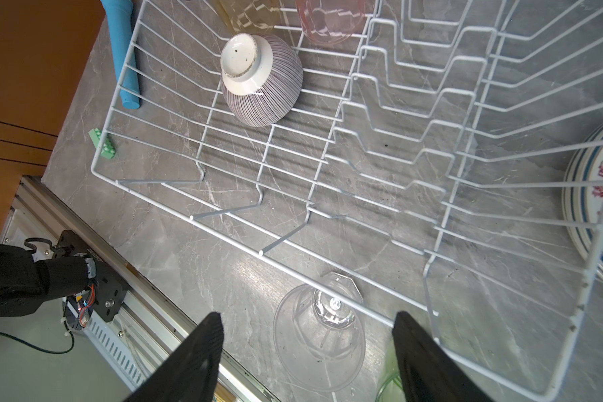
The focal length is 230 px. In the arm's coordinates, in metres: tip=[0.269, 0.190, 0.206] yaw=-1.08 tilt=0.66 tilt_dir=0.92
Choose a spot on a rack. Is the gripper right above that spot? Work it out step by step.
Rack: pixel (391, 94)
Where the gripper would land: (358, 257)
Gap right in the image ≈ 0.047 m
Gap up in the image ≈ 0.190 m
Image right, in the arm's axes = (cos(yaw), sin(yaw)) = (cos(-1.08), sin(-1.08)) = (0.471, -0.882)
Image up, in the arm's axes = (-sin(yaw), cos(yaw)) = (0.882, 0.471)
Move = gap right * image right + gap up * image up = 0.047 * (0.471, -0.882) + 0.190 * (0.882, 0.471) = (0.190, 0.048) m
Goal = tip + move = (0.269, 0.190) + (0.190, 0.048) = (0.459, 0.238) m
Distance to move = sqrt(0.190^2 + 0.048^2) = 0.196 m
Lined up (within 0.02 m)? 0.196 >= 0.02, so no
